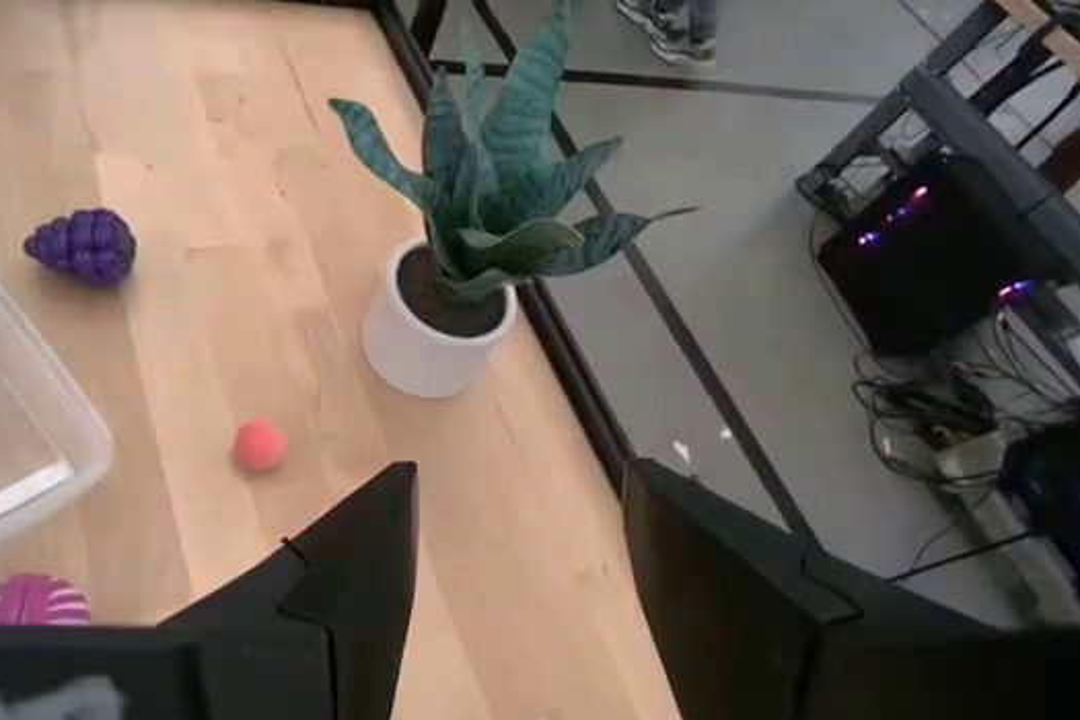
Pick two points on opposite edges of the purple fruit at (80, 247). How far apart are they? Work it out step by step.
Real size ≈ 4.4 cm
Edge pixels: (70, 275), (95, 209)
Size in pixels = √((95 - 70)² + (275 - 209)²) = 71 px
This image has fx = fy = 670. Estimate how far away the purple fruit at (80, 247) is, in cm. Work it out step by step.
Depth = focal length · real size / size in pixels = 670 · 4.4 / 71 = 41.5 cm
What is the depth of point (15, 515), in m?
0.353
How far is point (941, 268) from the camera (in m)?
2.061
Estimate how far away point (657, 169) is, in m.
2.354
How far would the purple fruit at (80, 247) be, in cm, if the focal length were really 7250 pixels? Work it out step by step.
Depth = focal length · real size / size in pixels = 7250 · 4.4 / 71 = 449.3 cm
